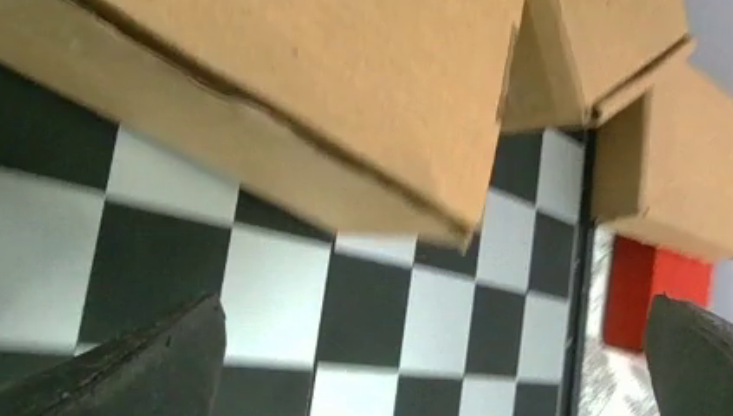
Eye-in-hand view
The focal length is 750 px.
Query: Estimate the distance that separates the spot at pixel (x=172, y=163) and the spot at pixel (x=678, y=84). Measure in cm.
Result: Roughly 24.7 cm
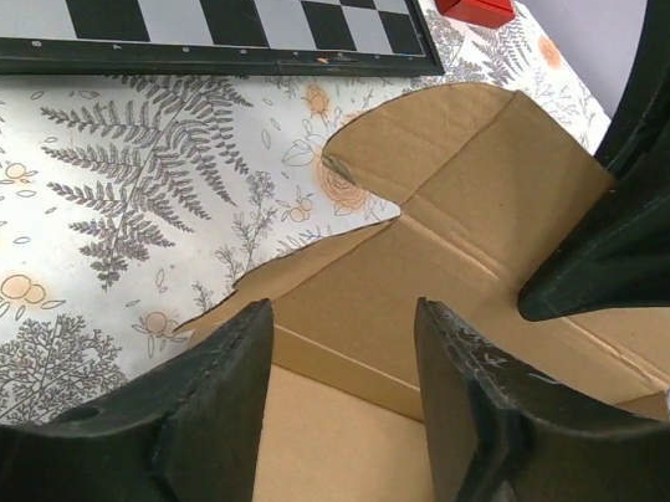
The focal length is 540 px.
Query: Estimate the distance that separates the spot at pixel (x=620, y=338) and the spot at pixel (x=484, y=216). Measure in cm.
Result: Roughly 9.6 cm
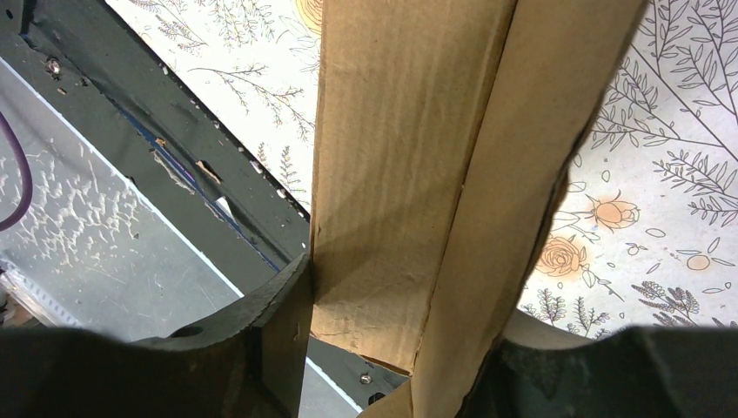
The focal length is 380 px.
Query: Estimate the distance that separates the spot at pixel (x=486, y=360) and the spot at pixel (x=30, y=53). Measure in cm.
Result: Roughly 39.6 cm
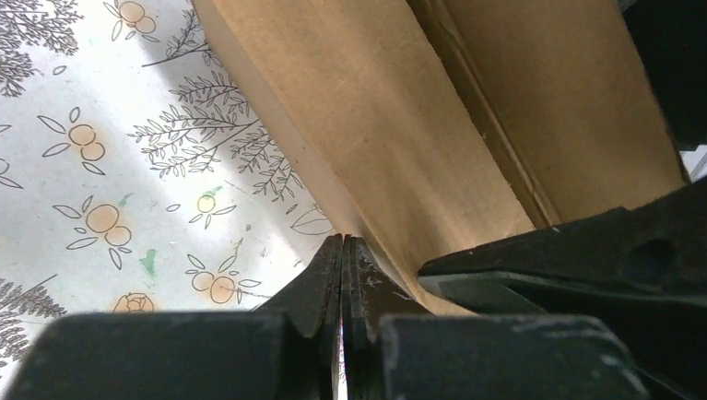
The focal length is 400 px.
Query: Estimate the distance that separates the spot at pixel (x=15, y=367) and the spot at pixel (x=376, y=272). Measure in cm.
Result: Roughly 15.6 cm
